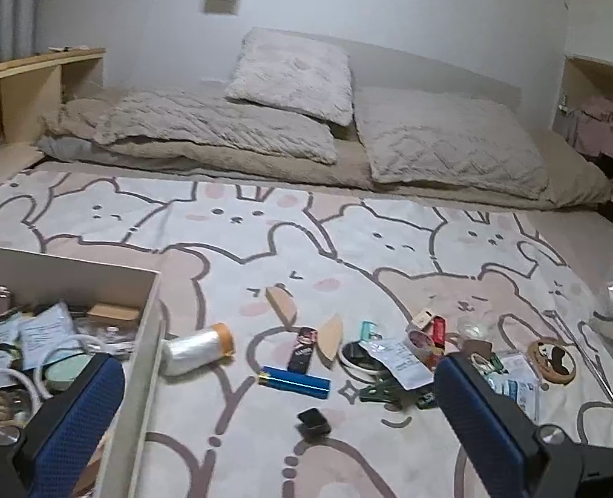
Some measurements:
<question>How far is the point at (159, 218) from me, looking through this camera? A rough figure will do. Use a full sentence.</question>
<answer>The point at (159, 218) has a depth from the camera of 716 millimetres.</answer>
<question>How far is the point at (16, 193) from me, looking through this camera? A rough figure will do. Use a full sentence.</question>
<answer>The point at (16, 193) has a depth from the camera of 660 millimetres.</answer>
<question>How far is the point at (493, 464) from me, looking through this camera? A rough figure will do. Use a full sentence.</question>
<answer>The point at (493, 464) has a depth from the camera of 70 millimetres.</answer>
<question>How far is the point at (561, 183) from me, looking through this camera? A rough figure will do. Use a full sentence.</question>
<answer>The point at (561, 183) has a depth from the camera of 1098 millimetres.</answer>
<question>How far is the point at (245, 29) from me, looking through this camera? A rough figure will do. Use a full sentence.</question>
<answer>The point at (245, 29) has a depth from the camera of 1166 millimetres.</answer>
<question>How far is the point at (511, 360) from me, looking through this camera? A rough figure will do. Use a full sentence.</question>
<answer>The point at (511, 360) has a depth from the camera of 488 millimetres.</answer>
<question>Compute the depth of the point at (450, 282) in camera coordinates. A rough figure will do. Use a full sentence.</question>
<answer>From the lens, the point at (450, 282) is about 669 millimetres away.</answer>
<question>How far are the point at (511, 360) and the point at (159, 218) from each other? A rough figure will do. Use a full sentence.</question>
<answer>The point at (159, 218) lies at a distance from the point at (511, 360) of about 695 millimetres.</answer>
